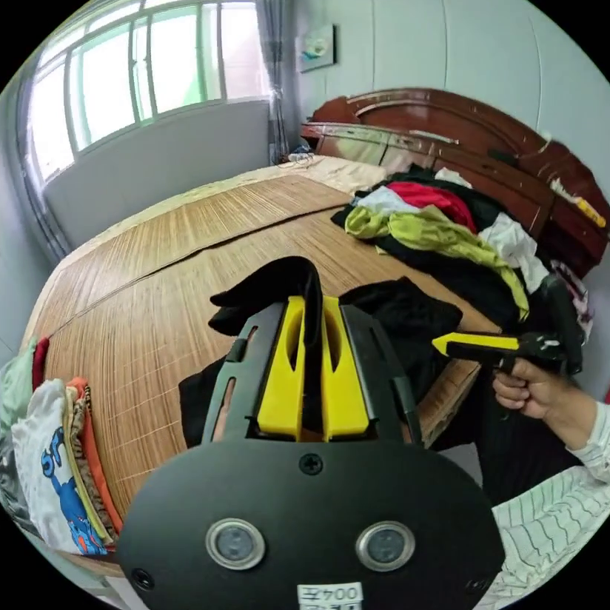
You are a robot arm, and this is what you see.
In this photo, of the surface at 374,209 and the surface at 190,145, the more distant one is the surface at 190,145.
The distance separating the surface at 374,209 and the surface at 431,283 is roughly 0.40 m.
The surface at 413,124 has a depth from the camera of 1.02 m.
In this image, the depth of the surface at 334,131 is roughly 1.50 m.
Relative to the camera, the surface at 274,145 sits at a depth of 2.12 m.
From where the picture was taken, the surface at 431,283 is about 0.58 m away.
